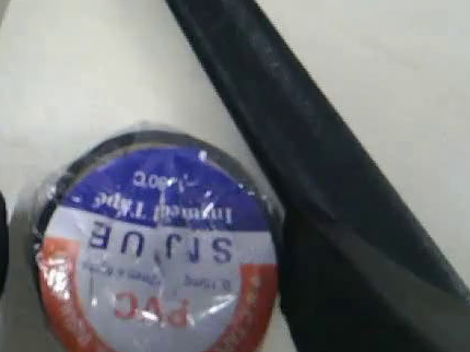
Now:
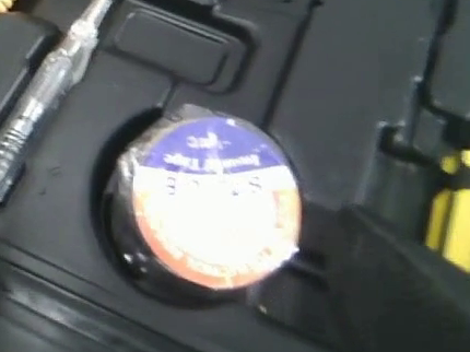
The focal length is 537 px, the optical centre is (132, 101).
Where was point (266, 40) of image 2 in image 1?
out of view
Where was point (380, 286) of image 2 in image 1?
on the gripper
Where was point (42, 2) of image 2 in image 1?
out of view
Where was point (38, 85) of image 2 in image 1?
out of view
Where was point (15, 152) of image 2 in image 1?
out of view
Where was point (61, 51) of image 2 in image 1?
out of view
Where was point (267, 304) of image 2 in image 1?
out of view
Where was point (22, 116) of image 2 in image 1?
out of view
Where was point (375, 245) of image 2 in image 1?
on the gripper
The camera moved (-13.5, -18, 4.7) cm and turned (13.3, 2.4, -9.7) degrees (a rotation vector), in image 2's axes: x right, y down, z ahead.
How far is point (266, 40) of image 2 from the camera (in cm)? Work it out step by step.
Match in image 1: out of view, so can't triangulate
Estimated depth ≈ 20.1 cm
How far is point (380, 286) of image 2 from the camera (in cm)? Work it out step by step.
Match in image 1: it moves with the camera, so can't triangulate
Estimated depth ≈ 9.7 cm
